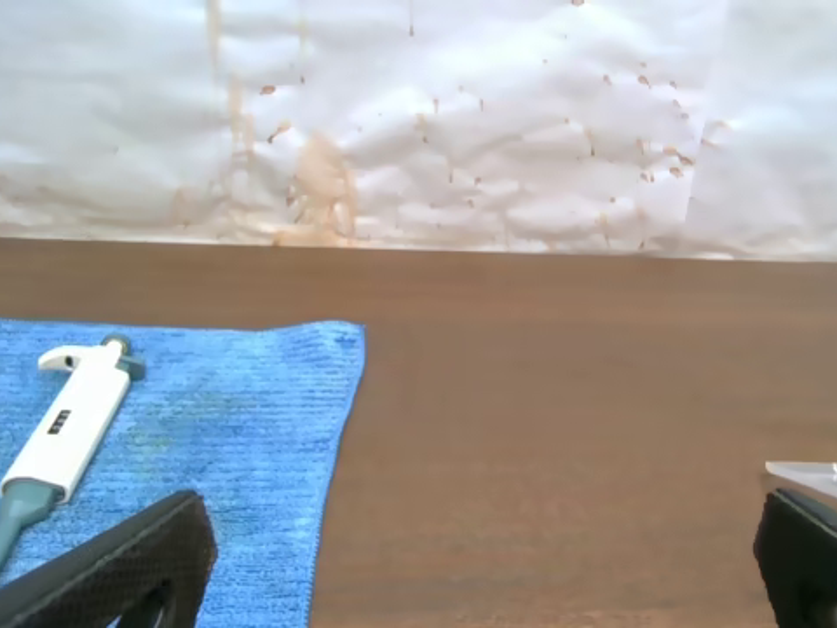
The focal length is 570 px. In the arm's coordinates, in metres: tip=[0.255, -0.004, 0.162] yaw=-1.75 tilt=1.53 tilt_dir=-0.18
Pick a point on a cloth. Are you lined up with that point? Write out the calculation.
Cloth: pixel (225, 430)
Where the gripper would land if lowered vertically: below the image
Offset right in the image ~ -0.160 m
Offset up in the image ~ 0.200 m
Image right, in the arm's axes = (cos(yaw), sin(yaw)) = (cos(-1.75), sin(-1.75)) = (-0.178, -0.984)
Image up, in the arm's axes = (-sin(yaw), cos(yaw)) = (0.984, -0.178)
Move = offset right * image right + offset up * image up = -0.160 * (-0.178, -0.984) + 0.200 * (0.984, -0.178) = (0.225, 0.122) m
Target = tip + move = (0.255, -0.004) + (0.225, 0.122) = (0.480, 0.118) m
Length of the move = sqrt(0.225**2 + 0.122**2) = 0.256 m
Lined up (within 0.02 m)? 0.256 >= 0.02, so no
